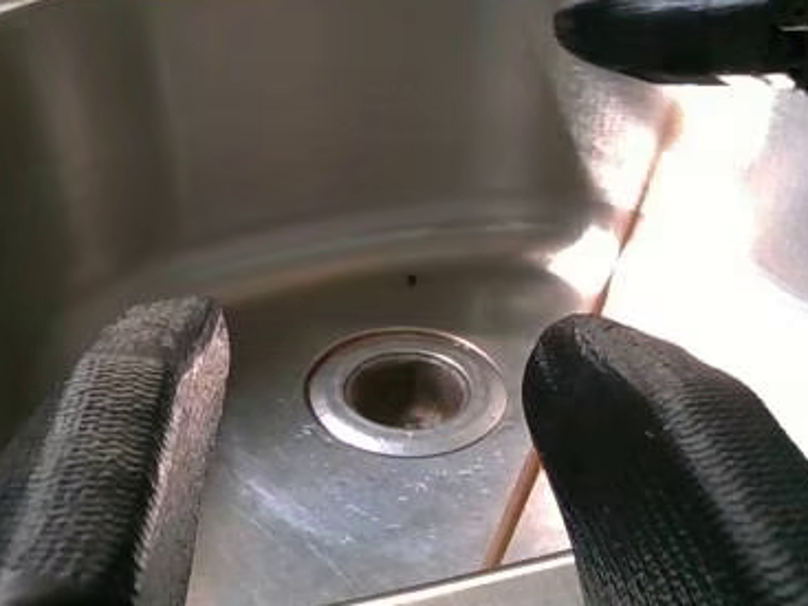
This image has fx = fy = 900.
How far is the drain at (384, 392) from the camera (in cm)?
48.2
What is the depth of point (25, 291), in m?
0.426
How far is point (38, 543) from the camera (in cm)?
6.0
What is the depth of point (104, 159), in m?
0.483
